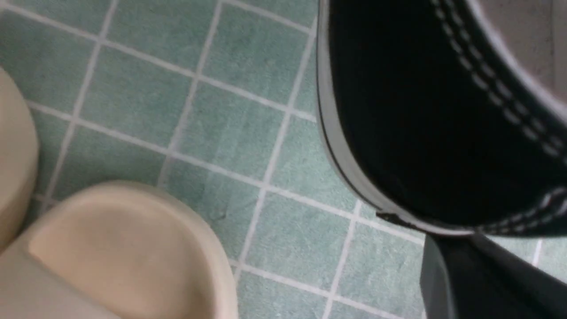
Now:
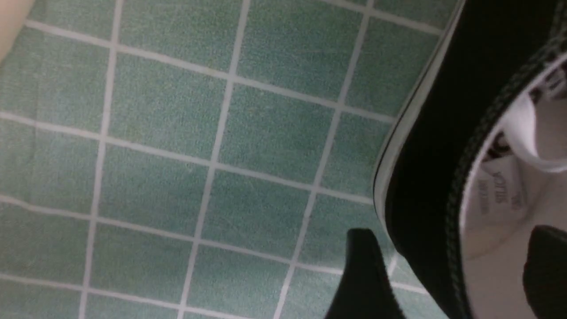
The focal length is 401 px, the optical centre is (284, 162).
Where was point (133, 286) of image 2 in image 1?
out of view
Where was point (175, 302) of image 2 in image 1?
out of view
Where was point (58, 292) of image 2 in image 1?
out of view
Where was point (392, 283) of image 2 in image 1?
on the gripper
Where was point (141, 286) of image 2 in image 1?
out of view
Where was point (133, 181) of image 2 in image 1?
out of view
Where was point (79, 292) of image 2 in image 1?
out of view
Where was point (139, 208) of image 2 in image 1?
out of view
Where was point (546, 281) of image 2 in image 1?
on the gripper
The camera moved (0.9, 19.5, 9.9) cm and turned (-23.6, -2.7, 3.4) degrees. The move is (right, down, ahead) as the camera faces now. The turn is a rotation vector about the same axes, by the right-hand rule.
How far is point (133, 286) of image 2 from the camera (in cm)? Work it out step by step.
Same point in image 1: out of view, so can't triangulate
Depth by eye ~ 20.3 cm
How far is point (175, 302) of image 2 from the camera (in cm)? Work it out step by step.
Same point in image 1: out of view, so can't triangulate
Depth by eye ~ 20.7 cm
